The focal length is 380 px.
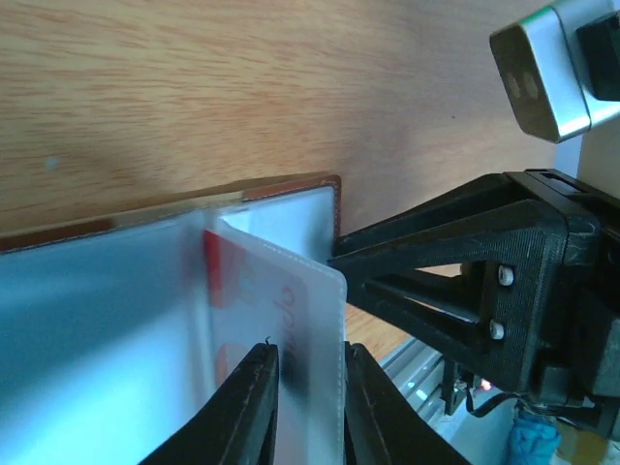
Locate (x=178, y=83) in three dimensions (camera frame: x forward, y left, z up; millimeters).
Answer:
(109, 37, 42)

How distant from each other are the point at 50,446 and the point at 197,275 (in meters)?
0.058

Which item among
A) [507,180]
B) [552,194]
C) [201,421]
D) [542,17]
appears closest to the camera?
[201,421]

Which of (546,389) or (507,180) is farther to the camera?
(507,180)

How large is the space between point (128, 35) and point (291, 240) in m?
0.088

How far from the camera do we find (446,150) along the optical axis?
0.254m

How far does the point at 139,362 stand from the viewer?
11.4cm

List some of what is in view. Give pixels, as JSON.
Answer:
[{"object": "raised clear sleeve", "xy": [292, 292]}]

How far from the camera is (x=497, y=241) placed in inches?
4.63

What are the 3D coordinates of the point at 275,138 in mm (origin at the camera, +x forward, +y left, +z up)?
(141, 12, 34)

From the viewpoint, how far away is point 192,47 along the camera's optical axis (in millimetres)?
110

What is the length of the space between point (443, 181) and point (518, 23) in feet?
0.486

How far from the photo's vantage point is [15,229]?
0.286 ft

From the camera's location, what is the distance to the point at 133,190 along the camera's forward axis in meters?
0.105

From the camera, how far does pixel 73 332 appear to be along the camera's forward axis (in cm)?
9.9

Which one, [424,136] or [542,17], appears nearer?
[542,17]

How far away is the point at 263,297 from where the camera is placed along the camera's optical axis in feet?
0.326

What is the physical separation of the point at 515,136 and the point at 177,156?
0.361 m
